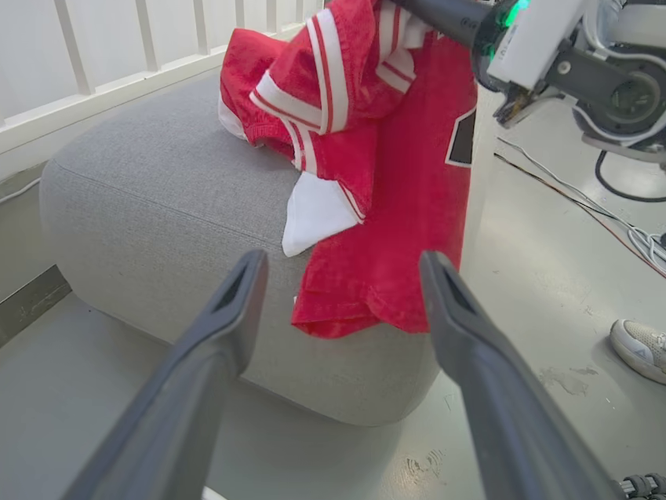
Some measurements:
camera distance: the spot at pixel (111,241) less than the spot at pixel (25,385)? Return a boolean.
True
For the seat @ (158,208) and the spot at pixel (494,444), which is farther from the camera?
seat @ (158,208)
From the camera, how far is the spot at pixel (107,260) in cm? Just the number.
45.4
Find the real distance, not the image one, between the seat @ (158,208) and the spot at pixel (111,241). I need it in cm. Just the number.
7.9
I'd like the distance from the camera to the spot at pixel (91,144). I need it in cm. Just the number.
46.0
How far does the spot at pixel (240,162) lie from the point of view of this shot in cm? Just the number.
43.5
